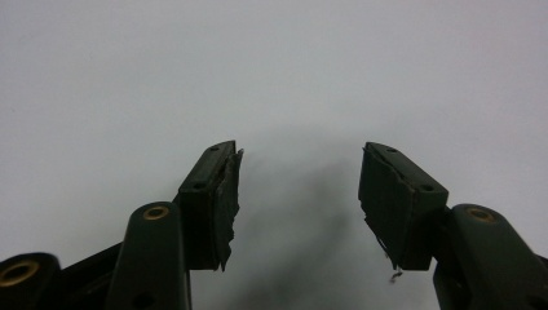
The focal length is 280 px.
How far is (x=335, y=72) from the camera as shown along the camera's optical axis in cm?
16.8

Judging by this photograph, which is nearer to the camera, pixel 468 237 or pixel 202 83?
pixel 468 237

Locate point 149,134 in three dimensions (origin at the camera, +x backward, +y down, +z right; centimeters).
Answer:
(-15.4, -1.1, -6.9)

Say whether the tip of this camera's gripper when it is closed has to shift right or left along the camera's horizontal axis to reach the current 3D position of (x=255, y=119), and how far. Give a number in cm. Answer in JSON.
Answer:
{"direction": "left", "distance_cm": 2.0}

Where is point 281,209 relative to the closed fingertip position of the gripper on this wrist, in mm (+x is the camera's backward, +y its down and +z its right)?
(-19, 18, -6)

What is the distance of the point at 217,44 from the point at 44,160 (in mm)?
121

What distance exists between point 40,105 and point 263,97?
0.14m

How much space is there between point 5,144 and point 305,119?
0.17m

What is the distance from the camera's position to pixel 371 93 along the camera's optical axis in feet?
0.52

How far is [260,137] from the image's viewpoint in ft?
0.49

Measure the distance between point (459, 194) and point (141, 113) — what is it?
172 millimetres

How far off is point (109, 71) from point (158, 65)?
0.03 metres

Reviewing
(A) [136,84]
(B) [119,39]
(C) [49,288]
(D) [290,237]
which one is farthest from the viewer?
(B) [119,39]

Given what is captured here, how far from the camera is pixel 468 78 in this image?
15.9 centimetres

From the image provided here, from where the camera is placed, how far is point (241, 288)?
119mm

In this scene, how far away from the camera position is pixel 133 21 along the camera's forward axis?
20.1 cm

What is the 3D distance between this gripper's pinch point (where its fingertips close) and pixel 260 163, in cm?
3.4

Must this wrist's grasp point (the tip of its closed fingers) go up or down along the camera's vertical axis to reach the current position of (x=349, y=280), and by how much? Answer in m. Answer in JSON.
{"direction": "down", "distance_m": 0.046}

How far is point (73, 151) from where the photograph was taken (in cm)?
15.2

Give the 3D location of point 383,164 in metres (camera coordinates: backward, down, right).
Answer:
(-0.088, 0.003, 0.034)

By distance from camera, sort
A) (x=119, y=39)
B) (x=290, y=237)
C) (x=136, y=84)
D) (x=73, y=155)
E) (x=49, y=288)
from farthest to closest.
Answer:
(x=119, y=39), (x=136, y=84), (x=73, y=155), (x=290, y=237), (x=49, y=288)

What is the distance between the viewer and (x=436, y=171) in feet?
0.45

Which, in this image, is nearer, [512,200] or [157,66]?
[512,200]

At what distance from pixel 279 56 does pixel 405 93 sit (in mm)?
78

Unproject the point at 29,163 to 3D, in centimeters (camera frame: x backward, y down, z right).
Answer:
(-15.1, 0.4, -13.3)

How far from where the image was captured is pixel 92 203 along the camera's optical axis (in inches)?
5.42

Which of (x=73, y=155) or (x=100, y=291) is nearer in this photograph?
(x=100, y=291)
